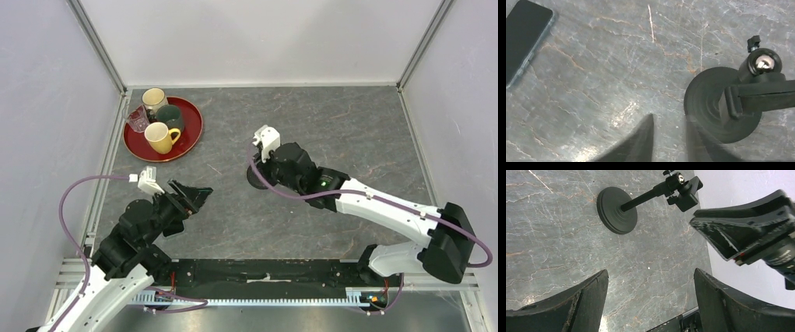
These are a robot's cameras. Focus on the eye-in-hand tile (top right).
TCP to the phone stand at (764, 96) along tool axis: 15 millimeters
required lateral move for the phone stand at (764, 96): right
